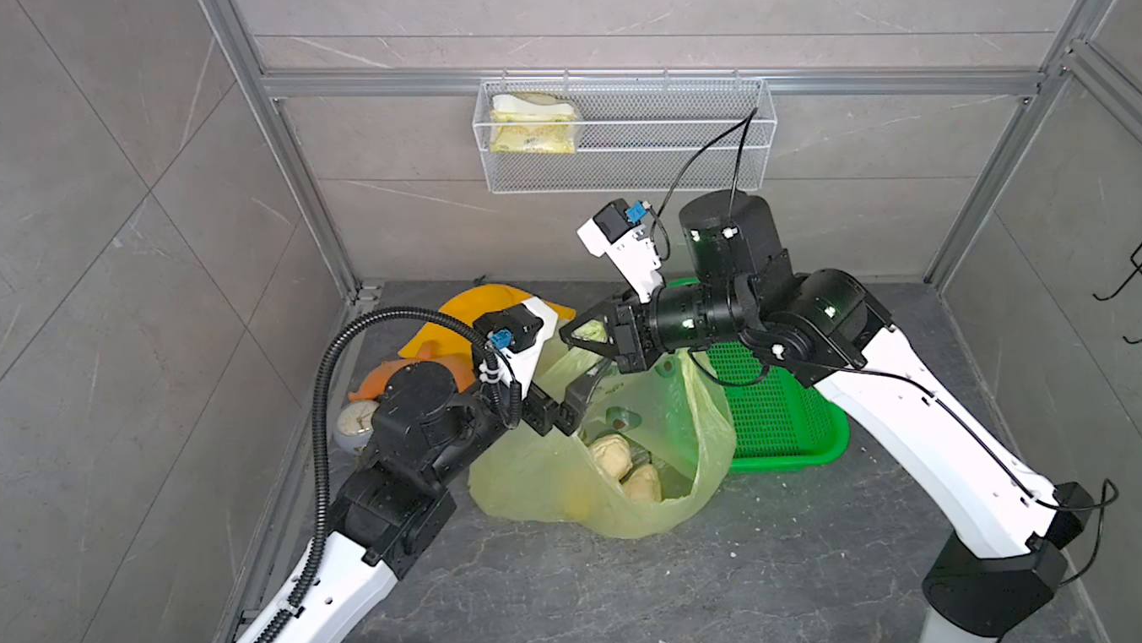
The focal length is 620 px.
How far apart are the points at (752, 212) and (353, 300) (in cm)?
101.3
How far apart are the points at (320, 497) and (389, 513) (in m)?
0.05
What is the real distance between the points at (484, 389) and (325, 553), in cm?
17.8
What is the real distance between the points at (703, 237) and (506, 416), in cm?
24.8
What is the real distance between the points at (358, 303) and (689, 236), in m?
0.94
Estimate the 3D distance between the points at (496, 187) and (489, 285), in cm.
28.1
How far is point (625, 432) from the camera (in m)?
0.91
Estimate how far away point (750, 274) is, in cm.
47.6
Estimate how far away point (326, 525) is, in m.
0.49
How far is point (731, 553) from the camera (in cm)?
88.8
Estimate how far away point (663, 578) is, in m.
0.87
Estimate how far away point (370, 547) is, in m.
0.48
